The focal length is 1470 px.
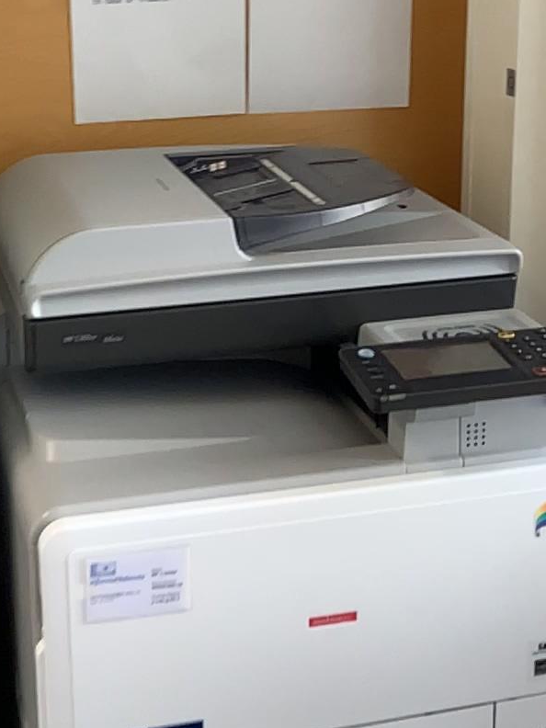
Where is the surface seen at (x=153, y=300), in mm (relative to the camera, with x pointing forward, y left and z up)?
(1301, 106, 57)

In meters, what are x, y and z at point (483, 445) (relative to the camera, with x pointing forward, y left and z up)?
(1.28, -0.18, -0.07)

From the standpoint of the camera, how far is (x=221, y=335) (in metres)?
1.40

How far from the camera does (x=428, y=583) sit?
128 cm

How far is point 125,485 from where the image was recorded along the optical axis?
1.24 metres

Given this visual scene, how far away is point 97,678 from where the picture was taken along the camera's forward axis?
122 centimetres

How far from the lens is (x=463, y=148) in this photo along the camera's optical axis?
175 cm

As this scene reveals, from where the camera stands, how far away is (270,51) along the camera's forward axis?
1747 mm

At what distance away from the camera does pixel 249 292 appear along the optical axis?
1333mm

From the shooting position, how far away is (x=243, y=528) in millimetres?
1217

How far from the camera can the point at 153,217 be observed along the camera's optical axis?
1.37 m
